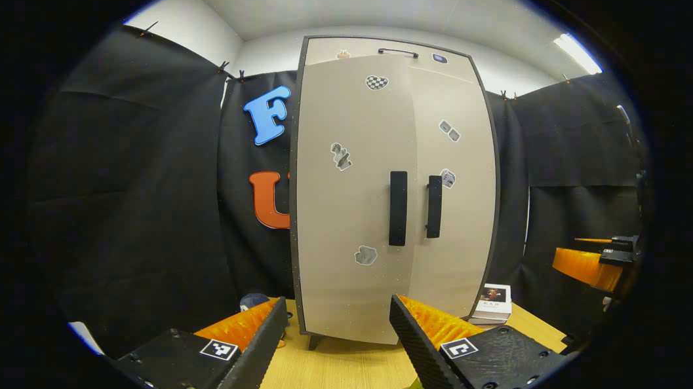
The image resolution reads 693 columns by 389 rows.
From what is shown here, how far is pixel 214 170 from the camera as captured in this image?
0.820 metres

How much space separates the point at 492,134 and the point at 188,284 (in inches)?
47.00

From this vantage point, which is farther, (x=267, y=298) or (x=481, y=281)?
(x=267, y=298)

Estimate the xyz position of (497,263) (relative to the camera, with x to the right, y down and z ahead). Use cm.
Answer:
(89.6, 43.8, 93.0)

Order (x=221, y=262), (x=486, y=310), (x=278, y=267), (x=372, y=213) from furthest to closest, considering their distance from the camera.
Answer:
1. (x=278, y=267)
2. (x=221, y=262)
3. (x=486, y=310)
4. (x=372, y=213)

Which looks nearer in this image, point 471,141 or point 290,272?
point 471,141

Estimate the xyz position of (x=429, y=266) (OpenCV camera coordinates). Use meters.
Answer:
(0.186, 0.178, 0.412)

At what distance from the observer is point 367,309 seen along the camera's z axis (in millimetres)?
394

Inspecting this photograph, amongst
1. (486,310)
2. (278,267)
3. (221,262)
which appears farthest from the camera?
(278,267)

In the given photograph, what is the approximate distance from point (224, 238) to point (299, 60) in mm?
914

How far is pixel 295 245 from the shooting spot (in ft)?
1.420

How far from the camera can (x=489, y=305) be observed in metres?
0.547

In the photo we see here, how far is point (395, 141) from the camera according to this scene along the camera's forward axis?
377 millimetres

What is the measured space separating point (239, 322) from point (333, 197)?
1.092 ft

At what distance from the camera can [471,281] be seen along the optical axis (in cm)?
42.6

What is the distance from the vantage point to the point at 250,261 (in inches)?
36.67

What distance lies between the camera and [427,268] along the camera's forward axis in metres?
0.411

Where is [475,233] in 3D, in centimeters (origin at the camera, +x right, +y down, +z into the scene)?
(30.4, 9.8, 41.9)

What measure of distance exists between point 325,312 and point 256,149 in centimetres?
86.9

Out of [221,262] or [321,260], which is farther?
[221,262]

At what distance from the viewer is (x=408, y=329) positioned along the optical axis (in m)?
0.095

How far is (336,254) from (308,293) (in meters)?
0.137

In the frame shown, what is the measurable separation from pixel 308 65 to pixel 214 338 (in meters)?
0.577
